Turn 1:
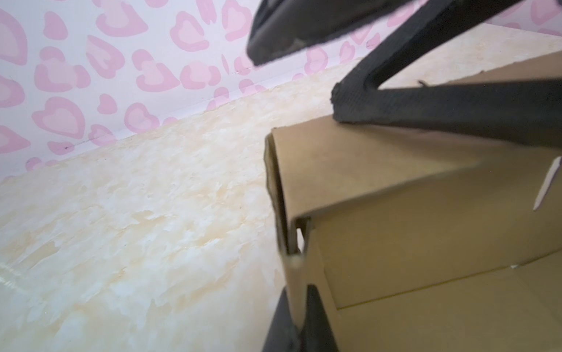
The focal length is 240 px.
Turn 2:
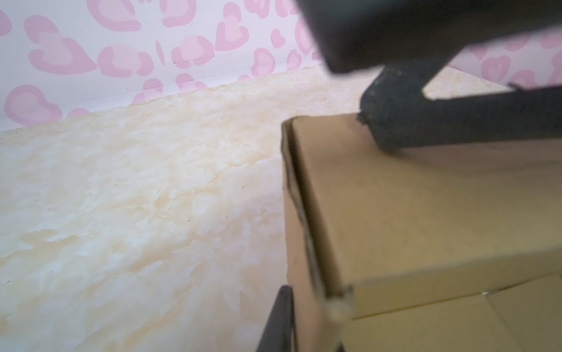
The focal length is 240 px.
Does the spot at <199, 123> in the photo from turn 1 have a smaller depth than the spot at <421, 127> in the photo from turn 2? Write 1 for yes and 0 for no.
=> 0
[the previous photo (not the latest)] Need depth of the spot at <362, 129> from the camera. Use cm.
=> ~7.8 centimeters
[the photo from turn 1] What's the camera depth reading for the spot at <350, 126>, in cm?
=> ~8.1 centimeters
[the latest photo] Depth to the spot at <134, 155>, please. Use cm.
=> ~31.4 centimeters
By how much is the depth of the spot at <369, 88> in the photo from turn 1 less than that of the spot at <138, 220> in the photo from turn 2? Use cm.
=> 16.6 centimeters
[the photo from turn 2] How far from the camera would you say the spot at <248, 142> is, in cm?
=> ~32.7 centimeters
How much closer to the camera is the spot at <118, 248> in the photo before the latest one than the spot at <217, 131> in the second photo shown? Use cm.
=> 6.5 centimeters
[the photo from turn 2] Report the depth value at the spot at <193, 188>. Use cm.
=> ~27.1 centimeters
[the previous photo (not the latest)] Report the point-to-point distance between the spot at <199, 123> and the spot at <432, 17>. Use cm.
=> ~43.2 centimeters
